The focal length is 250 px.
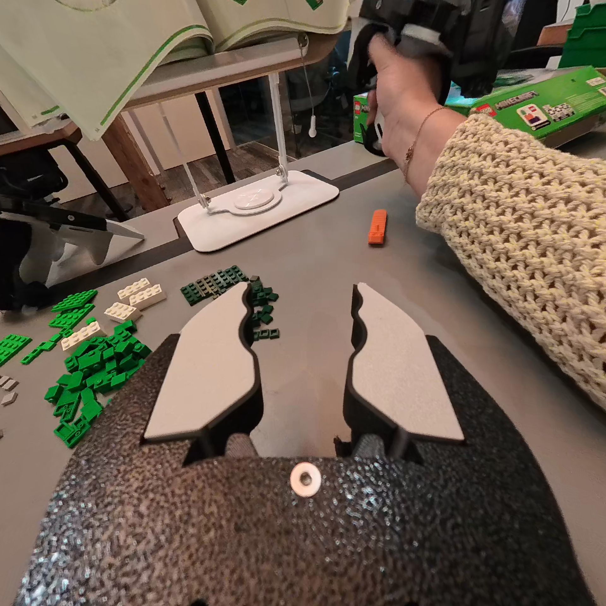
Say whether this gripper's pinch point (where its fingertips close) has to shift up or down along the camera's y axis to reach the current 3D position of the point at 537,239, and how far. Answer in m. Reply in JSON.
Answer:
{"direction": "up", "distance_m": 0.025}

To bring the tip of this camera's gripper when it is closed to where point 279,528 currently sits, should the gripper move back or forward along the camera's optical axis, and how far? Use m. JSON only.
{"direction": "back", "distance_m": 0.101}

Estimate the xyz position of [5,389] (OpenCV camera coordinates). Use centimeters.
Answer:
(-25.5, 7.4, 21.7)

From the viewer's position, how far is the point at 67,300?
0.939ft

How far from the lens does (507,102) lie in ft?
1.04

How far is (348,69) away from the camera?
26.9 cm

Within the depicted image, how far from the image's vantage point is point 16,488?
0.16 meters

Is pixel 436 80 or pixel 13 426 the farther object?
pixel 436 80

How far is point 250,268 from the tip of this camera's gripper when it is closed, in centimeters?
15.7

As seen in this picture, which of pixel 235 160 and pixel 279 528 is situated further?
pixel 235 160

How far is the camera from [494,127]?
169mm

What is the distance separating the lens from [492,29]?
190 mm

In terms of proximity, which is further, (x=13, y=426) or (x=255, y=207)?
(x=255, y=207)

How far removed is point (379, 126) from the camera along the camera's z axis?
28.0 cm

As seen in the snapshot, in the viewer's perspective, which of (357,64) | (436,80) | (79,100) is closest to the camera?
(79,100)

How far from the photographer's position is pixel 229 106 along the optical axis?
311.8cm

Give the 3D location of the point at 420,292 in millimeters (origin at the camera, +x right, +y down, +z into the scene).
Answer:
(102, -9, 220)

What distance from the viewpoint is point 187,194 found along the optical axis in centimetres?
241.0

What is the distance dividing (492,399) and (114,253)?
0.45m

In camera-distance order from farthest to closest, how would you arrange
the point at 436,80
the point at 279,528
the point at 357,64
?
the point at 357,64 → the point at 436,80 → the point at 279,528

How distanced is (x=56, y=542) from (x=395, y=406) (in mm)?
73

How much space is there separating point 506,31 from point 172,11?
27.3 cm

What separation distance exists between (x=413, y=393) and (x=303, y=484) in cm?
3.8

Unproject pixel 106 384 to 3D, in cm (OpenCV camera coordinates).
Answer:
(-15.0, 6.2, 19.5)

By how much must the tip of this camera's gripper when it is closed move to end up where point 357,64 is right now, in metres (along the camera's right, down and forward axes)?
(0.055, -0.233, 0.114)

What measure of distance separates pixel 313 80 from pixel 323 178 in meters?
2.94

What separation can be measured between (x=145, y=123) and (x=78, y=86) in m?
3.57
